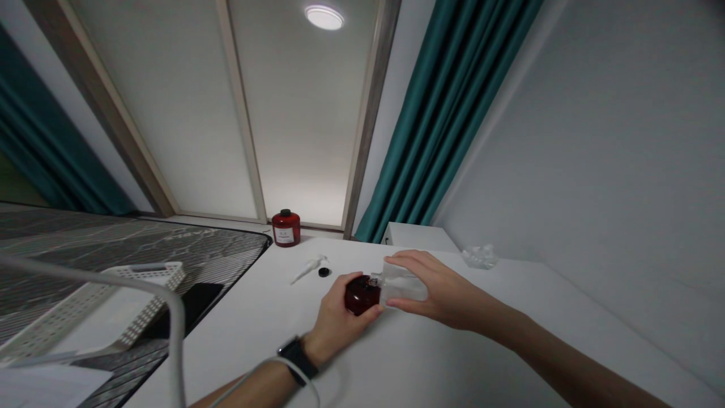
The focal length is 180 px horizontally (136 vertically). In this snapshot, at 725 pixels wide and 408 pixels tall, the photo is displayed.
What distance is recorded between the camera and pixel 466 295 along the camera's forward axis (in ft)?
0.656

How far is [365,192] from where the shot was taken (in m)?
1.318

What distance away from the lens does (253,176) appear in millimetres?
1483

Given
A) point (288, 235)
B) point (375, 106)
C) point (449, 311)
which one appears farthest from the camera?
point (375, 106)

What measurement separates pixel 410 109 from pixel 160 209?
2391 mm

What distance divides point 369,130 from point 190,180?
1.688 meters

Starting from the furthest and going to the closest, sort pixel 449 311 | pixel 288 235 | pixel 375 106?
1. pixel 375 106
2. pixel 288 235
3. pixel 449 311

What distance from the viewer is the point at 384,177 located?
1.162 m

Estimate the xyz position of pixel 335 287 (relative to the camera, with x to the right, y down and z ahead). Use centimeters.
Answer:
(-4.3, 17.3, 28.5)

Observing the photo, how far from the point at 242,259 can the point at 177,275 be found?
177 mm

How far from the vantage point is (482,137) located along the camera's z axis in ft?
3.752

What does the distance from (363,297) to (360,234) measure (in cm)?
124.3

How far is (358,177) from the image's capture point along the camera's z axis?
129.3 centimetres

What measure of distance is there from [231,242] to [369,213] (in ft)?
2.855

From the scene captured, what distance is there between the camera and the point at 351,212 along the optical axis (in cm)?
151.7

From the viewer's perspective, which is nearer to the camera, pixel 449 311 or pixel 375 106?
pixel 449 311

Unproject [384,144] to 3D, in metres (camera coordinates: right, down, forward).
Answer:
(0.132, -0.494, 1.064)

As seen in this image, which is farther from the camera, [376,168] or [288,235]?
[376,168]

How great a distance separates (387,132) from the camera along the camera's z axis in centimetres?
101.9

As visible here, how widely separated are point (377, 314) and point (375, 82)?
4.144 feet

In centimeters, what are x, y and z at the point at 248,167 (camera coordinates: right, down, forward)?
(-90.8, -41.6, 142.6)

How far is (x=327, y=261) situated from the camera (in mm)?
500
